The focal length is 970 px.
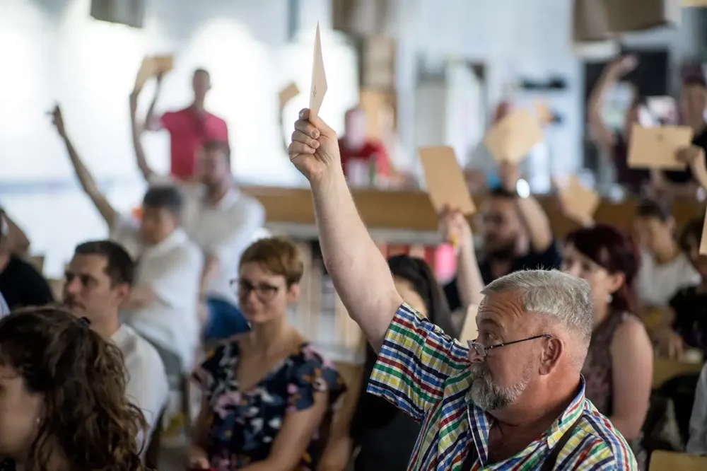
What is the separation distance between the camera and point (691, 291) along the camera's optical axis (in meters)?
3.48

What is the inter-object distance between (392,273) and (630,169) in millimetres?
4943

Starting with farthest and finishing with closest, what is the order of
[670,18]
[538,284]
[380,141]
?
[380,141]
[670,18]
[538,284]

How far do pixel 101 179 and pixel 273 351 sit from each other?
4581 mm

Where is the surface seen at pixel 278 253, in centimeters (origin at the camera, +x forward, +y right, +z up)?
(266, -20, -5)

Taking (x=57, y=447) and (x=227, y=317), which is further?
(x=227, y=317)

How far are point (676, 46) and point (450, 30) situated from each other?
3022mm

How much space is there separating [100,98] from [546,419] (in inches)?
221

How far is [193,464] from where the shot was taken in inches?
99.7

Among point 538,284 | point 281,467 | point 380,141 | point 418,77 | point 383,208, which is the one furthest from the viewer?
point 418,77

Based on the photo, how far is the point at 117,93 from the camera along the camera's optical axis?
6844mm

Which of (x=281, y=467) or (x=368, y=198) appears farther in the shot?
(x=368, y=198)

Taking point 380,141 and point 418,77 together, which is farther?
point 418,77

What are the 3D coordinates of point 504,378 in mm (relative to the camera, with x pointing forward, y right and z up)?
(1592, 247, -235)

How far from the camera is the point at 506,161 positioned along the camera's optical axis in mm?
3885

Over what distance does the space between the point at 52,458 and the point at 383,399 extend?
37.0 inches

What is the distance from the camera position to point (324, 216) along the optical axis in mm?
1759

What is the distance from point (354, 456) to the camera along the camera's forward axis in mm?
2498

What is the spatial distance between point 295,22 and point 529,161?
8.60ft

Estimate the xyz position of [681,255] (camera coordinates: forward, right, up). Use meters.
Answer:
(4.49, 1.52, -0.09)

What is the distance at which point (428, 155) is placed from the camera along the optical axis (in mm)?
2766

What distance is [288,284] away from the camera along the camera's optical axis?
2662mm

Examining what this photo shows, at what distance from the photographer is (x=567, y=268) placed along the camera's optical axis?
2.79m
